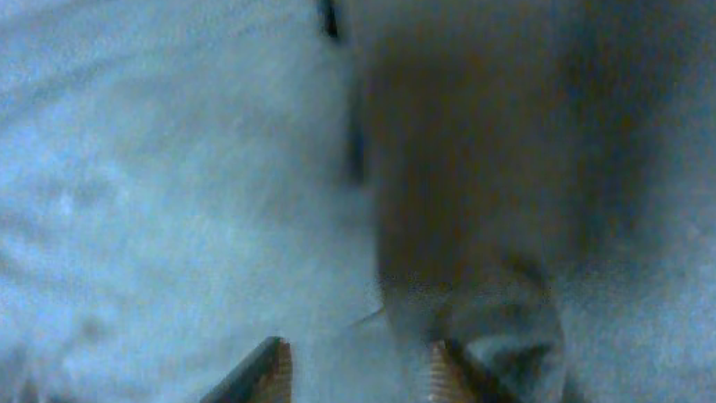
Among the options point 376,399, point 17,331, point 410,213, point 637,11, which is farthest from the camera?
point 17,331

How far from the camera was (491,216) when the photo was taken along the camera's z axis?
11.4 centimetres

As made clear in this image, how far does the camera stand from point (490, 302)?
0.390 feet

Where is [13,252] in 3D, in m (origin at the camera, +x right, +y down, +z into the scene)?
(-0.120, 0.018, 0.155)

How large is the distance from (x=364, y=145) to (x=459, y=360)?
2.25 inches

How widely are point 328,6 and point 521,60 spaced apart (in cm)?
4.8

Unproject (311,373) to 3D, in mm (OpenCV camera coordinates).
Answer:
(-15, 55, 145)

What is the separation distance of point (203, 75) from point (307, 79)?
3.1 centimetres

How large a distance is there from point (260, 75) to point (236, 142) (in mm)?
19

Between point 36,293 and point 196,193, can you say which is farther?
point 36,293

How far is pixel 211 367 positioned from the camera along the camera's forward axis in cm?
15.1

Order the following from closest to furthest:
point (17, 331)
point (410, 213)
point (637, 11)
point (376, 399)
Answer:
point (637, 11) → point (410, 213) → point (376, 399) → point (17, 331)

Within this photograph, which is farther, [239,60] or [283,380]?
[239,60]

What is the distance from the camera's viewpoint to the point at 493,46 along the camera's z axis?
10.2cm

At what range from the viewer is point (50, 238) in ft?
0.49

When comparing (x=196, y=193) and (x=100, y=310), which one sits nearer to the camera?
(x=196, y=193)

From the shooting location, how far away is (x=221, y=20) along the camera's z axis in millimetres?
116

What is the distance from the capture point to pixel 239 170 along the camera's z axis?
4.91 inches

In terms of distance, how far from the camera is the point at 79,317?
0.16 meters

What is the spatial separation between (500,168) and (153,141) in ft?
0.32

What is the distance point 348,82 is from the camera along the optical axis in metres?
0.11

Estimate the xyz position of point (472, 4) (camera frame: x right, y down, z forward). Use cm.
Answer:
(2.5, -4.3, 9.9)

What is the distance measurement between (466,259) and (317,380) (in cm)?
6.6
